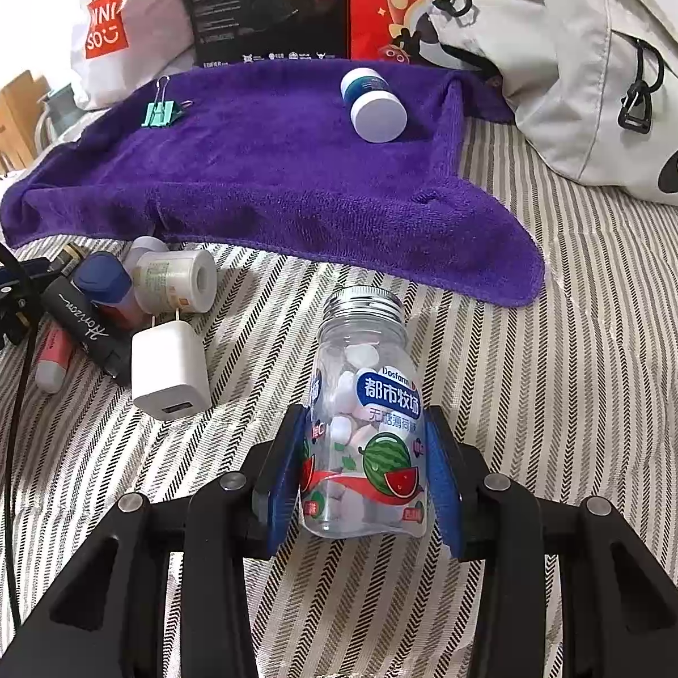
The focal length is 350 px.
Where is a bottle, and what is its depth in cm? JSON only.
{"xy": [362, 449], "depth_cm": 9.0}
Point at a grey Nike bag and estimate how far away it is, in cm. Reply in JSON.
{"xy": [623, 101], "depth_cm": 13.9}
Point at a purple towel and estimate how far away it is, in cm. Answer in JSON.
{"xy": [265, 162], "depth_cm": 20.3}
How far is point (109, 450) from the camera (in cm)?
11.2
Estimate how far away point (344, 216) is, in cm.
13.4
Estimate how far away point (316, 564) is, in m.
0.097
